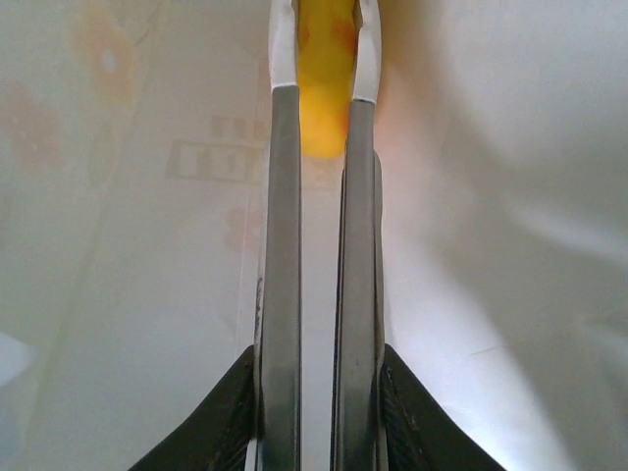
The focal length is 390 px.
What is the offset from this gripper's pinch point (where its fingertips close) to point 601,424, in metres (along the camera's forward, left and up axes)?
(0.061, -0.117, -0.046)

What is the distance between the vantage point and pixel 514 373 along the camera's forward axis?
18.6 centimetres

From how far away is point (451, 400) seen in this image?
0.211 metres

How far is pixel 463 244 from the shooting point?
0.717ft

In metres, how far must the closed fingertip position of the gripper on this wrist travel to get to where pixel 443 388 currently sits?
0.151

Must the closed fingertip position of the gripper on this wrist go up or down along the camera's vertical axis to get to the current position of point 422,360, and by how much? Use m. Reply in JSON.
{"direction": "down", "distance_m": 0.044}

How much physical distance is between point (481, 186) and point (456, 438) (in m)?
0.181

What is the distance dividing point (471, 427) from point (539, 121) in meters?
0.162

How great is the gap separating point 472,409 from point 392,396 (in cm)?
16.2

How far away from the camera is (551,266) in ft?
0.590

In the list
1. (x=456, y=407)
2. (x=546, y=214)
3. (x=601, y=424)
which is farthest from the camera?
(x=456, y=407)

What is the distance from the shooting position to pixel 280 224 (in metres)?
0.087

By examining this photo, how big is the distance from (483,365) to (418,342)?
0.042m

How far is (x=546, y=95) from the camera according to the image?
0.192 m

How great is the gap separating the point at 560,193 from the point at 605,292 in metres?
0.049

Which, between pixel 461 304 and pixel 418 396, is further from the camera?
pixel 461 304

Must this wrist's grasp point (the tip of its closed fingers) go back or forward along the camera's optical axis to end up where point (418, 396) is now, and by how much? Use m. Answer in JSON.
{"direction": "back", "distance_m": 0.029}

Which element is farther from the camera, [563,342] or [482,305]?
[482,305]

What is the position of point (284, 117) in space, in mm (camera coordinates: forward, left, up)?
(99, 8, 30)

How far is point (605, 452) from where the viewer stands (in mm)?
154

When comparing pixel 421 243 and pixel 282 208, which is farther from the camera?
pixel 421 243

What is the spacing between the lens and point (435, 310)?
22.7 centimetres

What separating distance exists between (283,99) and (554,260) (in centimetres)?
15.2

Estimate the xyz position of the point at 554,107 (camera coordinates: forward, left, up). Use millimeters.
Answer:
(188, -119, 62)

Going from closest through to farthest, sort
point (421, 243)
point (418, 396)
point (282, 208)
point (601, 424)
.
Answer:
1. point (418, 396)
2. point (282, 208)
3. point (601, 424)
4. point (421, 243)

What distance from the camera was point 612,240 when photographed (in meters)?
0.162

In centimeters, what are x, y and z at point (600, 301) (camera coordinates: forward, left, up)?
(16.2, -12.2, -2.9)
